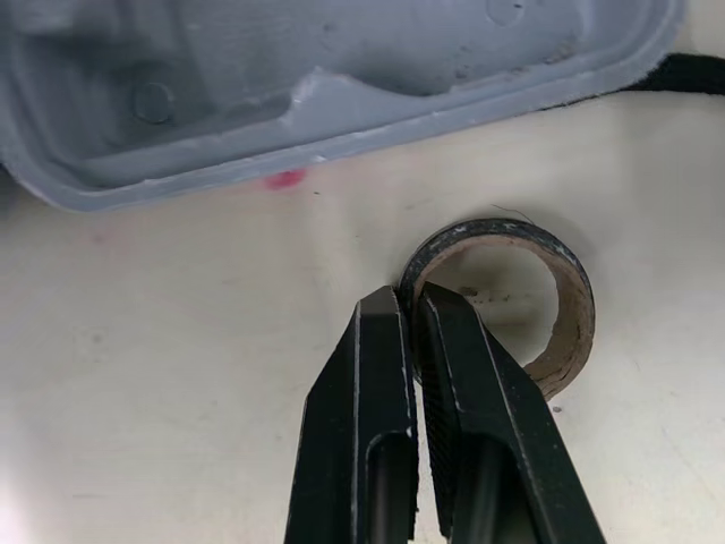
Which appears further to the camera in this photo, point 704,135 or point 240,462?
point 240,462

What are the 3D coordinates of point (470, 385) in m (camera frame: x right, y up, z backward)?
(0.016, -0.017, -0.065)

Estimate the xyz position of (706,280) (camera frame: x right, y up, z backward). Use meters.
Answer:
(0.078, -0.002, -0.098)

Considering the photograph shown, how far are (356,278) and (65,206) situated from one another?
0.057 m

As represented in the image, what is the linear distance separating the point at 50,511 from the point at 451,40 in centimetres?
14.9

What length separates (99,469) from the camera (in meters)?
0.112

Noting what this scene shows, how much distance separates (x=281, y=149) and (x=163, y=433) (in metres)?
0.079

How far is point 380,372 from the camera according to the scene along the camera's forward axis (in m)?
0.068

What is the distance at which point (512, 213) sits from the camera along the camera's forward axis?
95 millimetres

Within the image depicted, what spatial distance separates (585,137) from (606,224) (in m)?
0.019

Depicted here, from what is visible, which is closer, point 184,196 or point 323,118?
point 323,118

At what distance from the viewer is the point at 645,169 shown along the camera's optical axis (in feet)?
0.305

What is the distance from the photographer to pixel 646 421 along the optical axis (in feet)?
0.347

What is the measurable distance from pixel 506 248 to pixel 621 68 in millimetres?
40

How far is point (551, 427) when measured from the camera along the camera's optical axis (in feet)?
0.201

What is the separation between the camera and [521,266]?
9.9cm

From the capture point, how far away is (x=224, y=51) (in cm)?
8.8

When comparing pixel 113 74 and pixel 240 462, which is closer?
pixel 113 74

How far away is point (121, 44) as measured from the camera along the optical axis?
83 millimetres

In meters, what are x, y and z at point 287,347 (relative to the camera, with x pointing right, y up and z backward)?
(-0.017, -0.018, -0.105)

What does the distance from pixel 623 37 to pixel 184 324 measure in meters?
0.104
